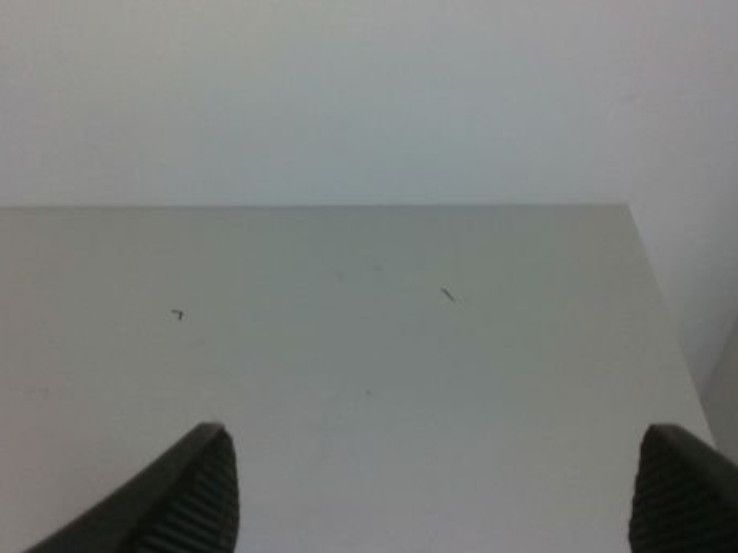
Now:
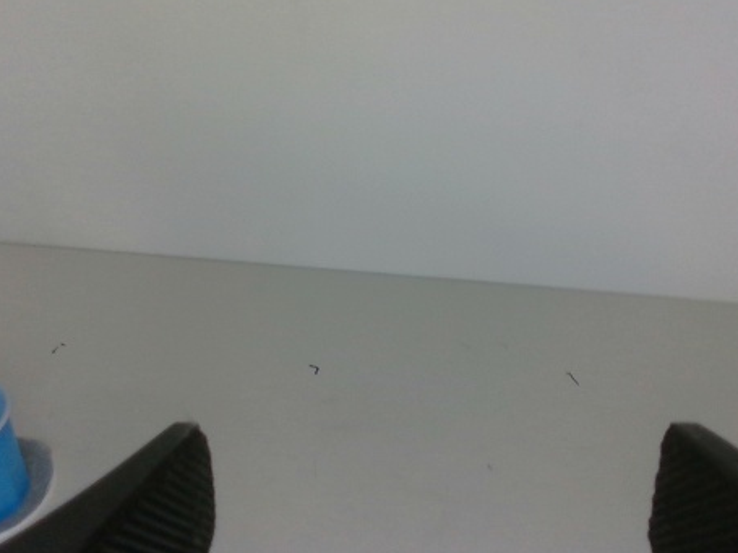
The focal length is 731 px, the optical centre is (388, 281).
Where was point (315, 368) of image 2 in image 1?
[178, 319]
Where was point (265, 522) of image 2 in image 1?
hidden
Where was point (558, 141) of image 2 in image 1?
[409, 55]
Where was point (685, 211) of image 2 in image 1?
[541, 119]
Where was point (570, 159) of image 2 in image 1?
[423, 73]
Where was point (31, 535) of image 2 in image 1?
on the gripper
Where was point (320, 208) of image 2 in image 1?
[166, 145]
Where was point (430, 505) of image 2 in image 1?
[308, 446]
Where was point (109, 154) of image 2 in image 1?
out of view
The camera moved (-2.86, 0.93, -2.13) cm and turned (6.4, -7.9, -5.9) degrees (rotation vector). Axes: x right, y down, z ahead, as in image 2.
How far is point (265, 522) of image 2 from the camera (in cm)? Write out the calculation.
Same point in image 1: hidden, so can't triangulate
Estimated depth ≈ 47.8 cm
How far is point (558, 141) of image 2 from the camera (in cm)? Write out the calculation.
Same point in image 1: (409, 55)
Lens distortion: small
With the camera's turn undone = (409, 55) rotated by (-6.4, 7.9, 5.9) degrees = (528, 147)
Parallax in x = 528 − 558 = -30 px
Pixels from centre = 528 − 388 = 140 px
Depth = (focal length × move right − pixels from centre × move ahead) ÷ parallax = (731 × (-2.86) − 140 × (-2.13)) ÷ (-30) = (-2090.66 − (-298.2)) ÷ (-30) = -1792.46 ÷ (-30) = 59.7 cm
